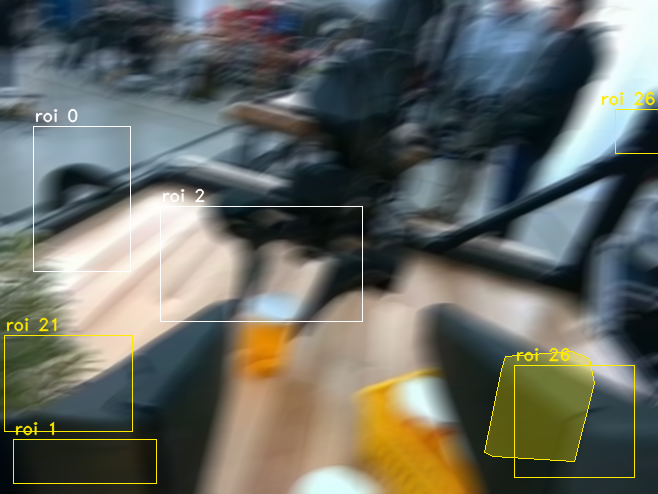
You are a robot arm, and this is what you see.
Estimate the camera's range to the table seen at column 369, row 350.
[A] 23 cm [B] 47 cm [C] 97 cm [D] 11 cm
[B]
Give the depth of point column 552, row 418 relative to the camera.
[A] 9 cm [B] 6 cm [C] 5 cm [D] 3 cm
[B]
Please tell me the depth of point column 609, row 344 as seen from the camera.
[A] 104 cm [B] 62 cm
[B]
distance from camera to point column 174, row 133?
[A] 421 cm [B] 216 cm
[A]
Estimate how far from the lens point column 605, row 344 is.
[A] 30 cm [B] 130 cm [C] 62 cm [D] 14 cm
[C]
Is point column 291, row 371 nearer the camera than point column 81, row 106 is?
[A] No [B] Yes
[B]
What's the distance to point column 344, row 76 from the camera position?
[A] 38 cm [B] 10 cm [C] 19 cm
[A]
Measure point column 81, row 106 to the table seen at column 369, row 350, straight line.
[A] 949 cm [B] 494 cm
[B]
